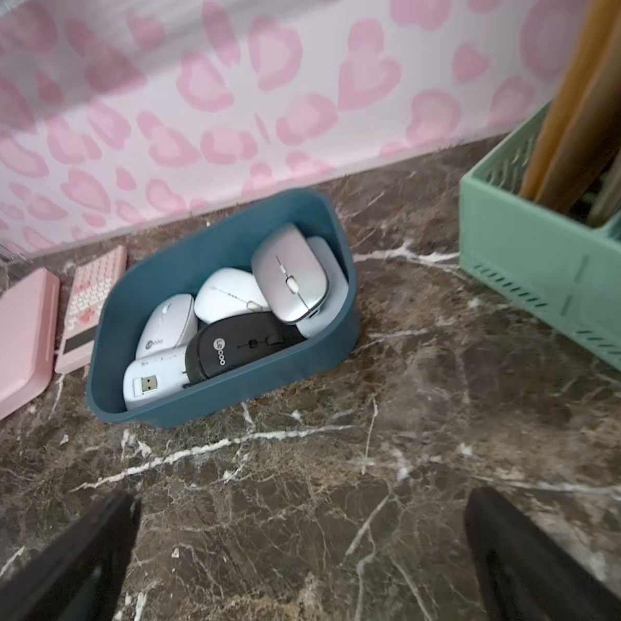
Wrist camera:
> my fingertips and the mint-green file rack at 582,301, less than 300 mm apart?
Yes.
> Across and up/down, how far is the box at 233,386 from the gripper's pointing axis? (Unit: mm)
Left by 50 mm, then down by 78 mm.
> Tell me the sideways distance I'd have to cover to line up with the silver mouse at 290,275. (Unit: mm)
Left by 7 mm.
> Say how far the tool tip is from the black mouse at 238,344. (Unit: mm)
196 mm.
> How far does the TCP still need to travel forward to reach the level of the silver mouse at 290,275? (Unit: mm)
215 mm.
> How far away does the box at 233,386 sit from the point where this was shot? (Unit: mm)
265 mm.
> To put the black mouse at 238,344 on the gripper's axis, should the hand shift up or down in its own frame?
Down.
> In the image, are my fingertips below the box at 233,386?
Yes.
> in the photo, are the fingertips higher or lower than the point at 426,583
Higher.
